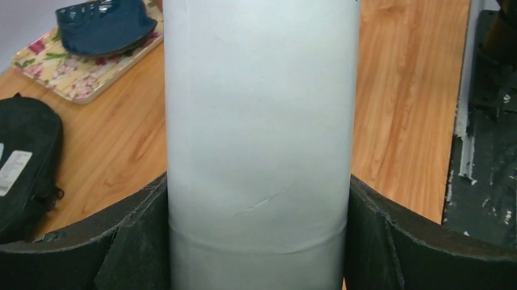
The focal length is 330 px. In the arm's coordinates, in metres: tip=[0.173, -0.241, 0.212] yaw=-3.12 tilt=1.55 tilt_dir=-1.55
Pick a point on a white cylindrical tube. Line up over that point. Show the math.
White cylindrical tube: pixel (262, 7)
Going straight down, the gripper lands at: (259, 174)
Offset right in the image ≈ 0.014 m
Offset up in the image ≈ -0.003 m
Image right, in the arm's axes = (cos(yaw), sin(yaw)) = (cos(-3.12), sin(-3.12)) = (-1.000, -0.022)
Image up, in the arm's axes = (-sin(yaw), cos(yaw)) = (0.022, -1.000)
Move = offset right × image right + offset up × image up = 0.014 × (-1.000, -0.022) + (-0.003) × (0.022, -1.000) = (-0.014, 0.003) m
Goal = tip + move = (0.173, -0.241) + (-0.014, 0.003) = (0.159, -0.238) m
Length of the move = √((-0.014)² + 0.003²) = 0.014 m
Lined up already (within 0.02 m)? 0.014 < 0.02, so yes
